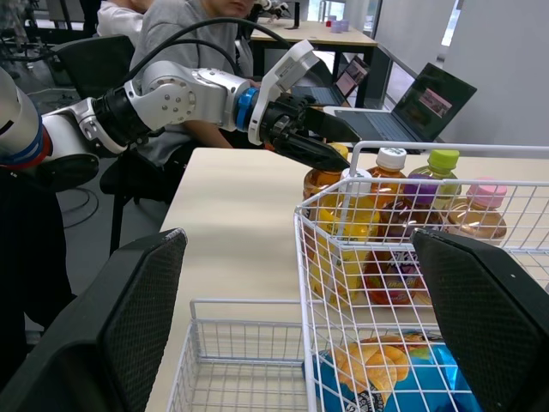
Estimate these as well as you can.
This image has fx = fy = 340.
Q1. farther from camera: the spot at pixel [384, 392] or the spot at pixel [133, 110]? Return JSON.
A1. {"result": "spot at pixel [133, 110]"}

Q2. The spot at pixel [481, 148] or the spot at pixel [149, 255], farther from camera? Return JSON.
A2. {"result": "spot at pixel [481, 148]"}

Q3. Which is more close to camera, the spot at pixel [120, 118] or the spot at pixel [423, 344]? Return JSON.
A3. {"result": "spot at pixel [423, 344]"}

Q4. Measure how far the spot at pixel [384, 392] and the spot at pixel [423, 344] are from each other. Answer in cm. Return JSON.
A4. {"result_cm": 5.5}

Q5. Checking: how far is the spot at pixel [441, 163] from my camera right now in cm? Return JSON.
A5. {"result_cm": 36.9}

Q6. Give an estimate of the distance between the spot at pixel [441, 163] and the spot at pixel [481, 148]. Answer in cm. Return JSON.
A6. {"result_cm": 15.8}

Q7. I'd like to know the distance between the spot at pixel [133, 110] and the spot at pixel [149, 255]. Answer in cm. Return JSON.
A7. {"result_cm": 32.9}

